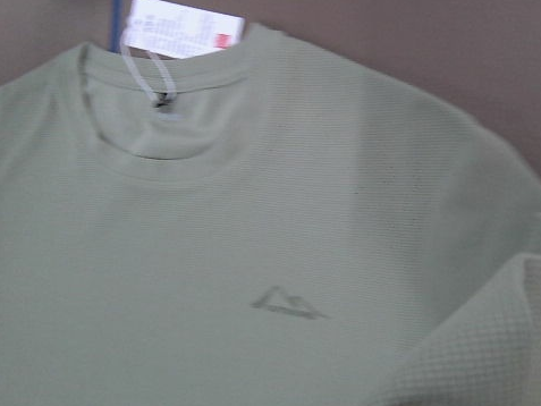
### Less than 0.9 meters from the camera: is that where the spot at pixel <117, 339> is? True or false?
true

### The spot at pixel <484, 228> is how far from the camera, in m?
0.307

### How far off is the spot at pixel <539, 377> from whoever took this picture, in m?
0.188

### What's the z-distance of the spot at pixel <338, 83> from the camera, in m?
0.349

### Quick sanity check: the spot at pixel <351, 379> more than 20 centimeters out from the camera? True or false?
true

